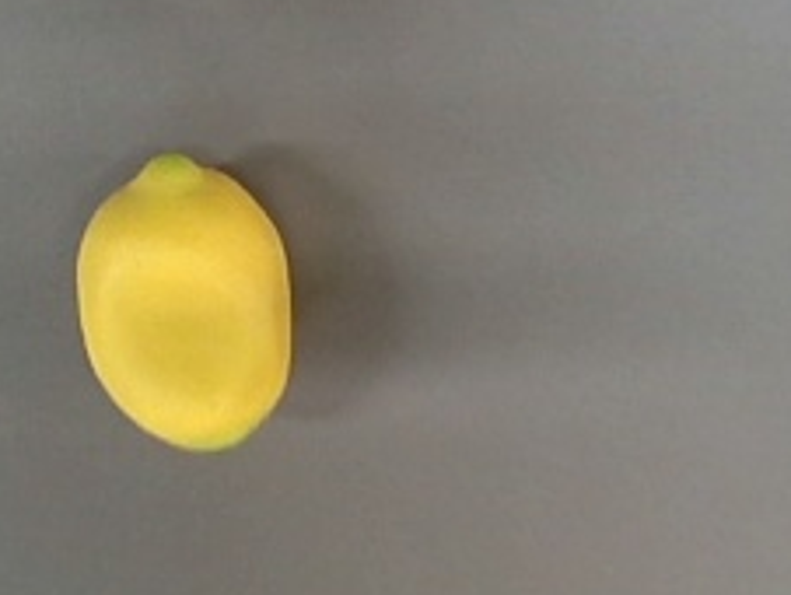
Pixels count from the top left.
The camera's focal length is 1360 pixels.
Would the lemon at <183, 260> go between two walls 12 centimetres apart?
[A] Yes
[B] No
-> [A]
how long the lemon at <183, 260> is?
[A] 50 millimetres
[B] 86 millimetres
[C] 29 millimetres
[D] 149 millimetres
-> [B]
